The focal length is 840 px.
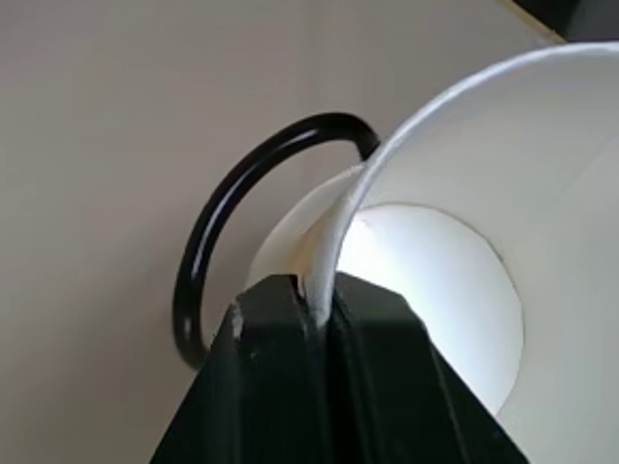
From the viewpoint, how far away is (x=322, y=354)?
78 mm

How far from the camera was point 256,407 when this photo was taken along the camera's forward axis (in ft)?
0.220

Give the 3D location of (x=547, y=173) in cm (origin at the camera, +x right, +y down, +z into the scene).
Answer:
(3.7, -0.9, 13.6)

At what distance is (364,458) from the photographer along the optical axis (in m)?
0.066

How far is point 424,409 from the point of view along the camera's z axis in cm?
6.9

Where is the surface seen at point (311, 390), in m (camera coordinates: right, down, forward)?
(0.000, 0.013, 0.070)

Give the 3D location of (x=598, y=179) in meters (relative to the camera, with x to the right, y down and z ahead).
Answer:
(0.043, -0.008, 0.130)

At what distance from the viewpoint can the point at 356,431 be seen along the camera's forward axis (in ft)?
0.223

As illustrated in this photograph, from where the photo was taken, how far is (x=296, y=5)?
1.072 ft

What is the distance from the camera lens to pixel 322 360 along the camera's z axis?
0.077 m

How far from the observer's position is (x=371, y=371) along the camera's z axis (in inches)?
2.84

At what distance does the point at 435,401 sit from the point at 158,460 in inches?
0.91

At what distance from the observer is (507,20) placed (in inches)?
12.18
